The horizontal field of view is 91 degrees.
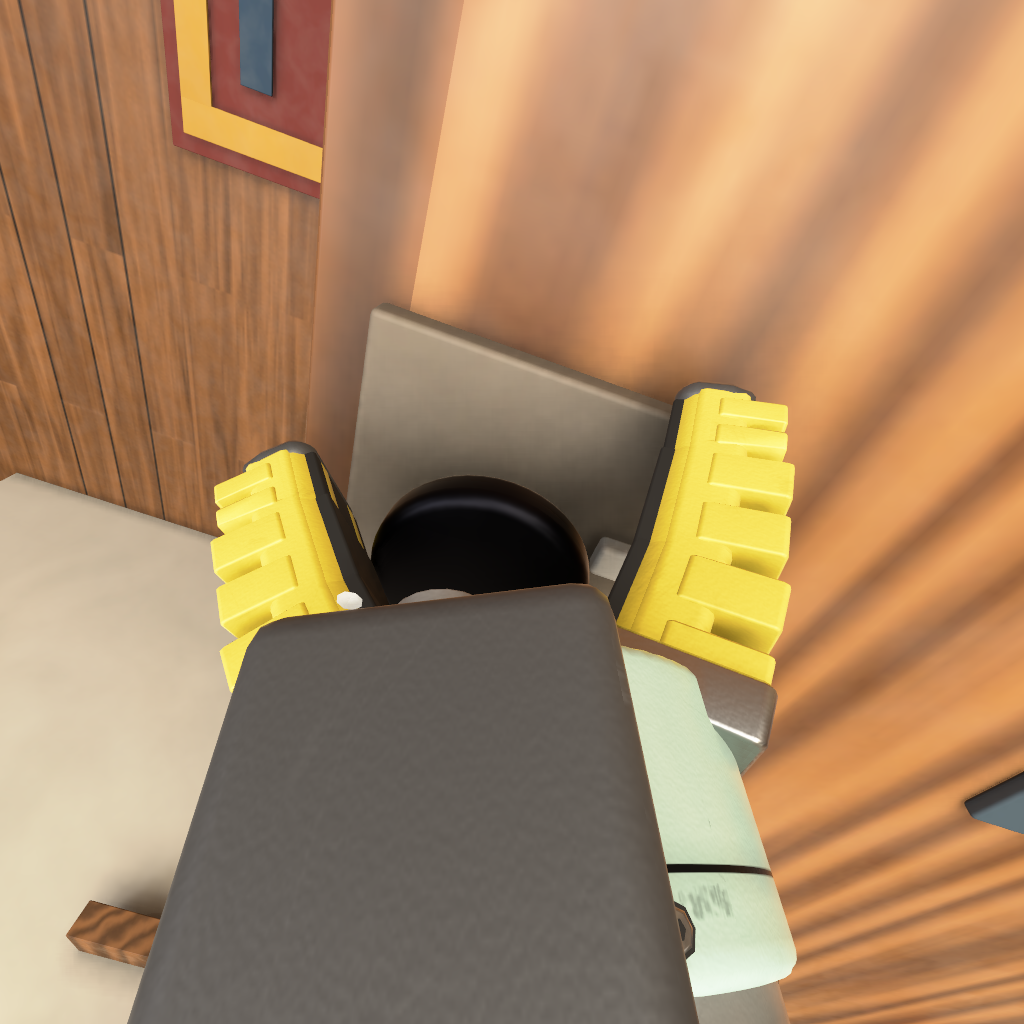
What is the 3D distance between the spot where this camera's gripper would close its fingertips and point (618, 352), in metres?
0.05

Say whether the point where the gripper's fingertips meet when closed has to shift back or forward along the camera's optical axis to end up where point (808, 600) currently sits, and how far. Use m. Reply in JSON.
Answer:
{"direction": "forward", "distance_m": 0.047}

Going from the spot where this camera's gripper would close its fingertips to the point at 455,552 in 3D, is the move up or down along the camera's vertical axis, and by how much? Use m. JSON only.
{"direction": "down", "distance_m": 0.021}

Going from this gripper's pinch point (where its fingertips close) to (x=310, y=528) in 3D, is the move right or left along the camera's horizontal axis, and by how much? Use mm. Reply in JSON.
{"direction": "left", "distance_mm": 39}

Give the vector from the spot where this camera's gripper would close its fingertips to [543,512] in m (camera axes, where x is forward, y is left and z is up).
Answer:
(-0.010, -0.011, -0.010)

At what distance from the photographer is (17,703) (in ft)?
3.72

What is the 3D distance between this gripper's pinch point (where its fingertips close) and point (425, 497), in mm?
21

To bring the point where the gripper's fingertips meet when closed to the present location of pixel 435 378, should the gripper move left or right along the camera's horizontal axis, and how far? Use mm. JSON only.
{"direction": "left", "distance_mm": 18}

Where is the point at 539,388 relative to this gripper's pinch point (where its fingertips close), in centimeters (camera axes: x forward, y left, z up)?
(0.6, -1.1, 2.4)

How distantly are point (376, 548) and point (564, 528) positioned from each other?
0.05 m

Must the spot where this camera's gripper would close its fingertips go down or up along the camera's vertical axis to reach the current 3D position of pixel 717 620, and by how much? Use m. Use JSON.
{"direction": "down", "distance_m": 0.028}

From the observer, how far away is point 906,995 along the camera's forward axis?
38.3 centimetres

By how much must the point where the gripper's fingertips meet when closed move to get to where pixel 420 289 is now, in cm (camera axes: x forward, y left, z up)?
(0.5, 2.1, 5.0)

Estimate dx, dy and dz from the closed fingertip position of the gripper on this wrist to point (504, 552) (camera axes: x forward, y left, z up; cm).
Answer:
(-0.6, -0.2, -2.0)

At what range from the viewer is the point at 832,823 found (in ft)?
0.85

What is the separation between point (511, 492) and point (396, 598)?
0.05m

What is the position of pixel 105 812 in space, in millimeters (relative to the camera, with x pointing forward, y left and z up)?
(1033, 847, -626)

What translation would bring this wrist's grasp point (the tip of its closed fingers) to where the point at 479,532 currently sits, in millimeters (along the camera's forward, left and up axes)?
(-9, 5, -15)

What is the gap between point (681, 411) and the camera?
0.11 m

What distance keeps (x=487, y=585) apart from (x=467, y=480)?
29mm
